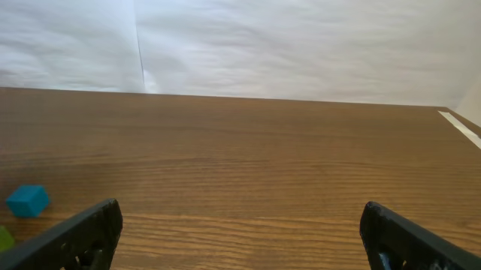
How far does the blue cube sit from the gripper fingertips in meters? Roughly is fine. Answer: 0.32 m.
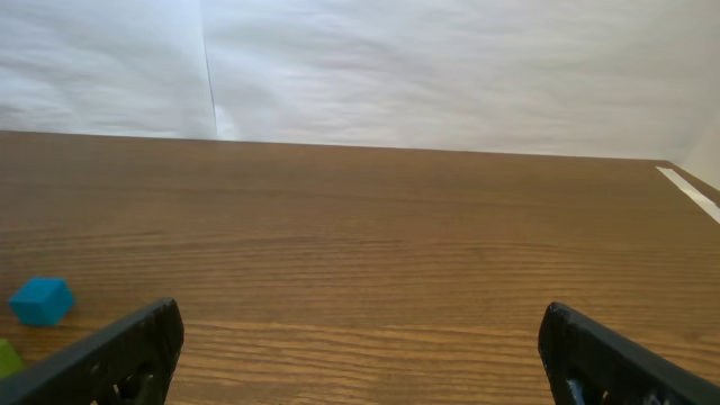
How far does the blue cube sit from the gripper fingertips in meters? Roughly is fine. Answer: 0.32 m.
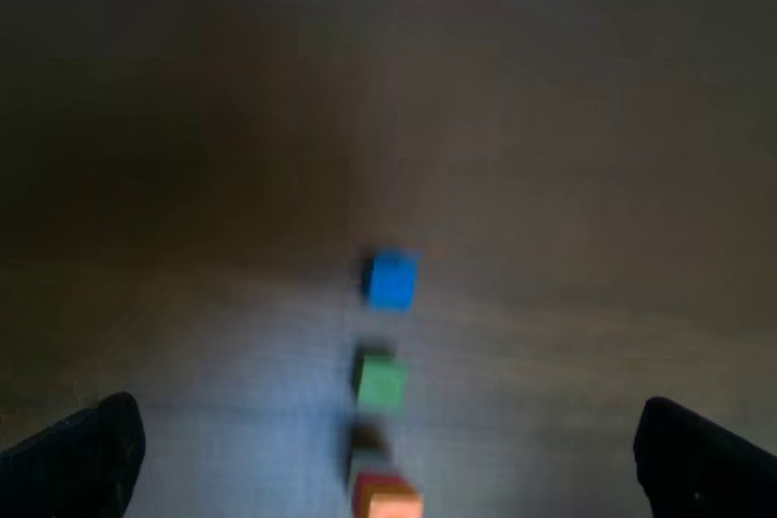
How far does the blue cube sit from the gripper fingertips in meters? Roughly is fine. Answer: 0.22 m.
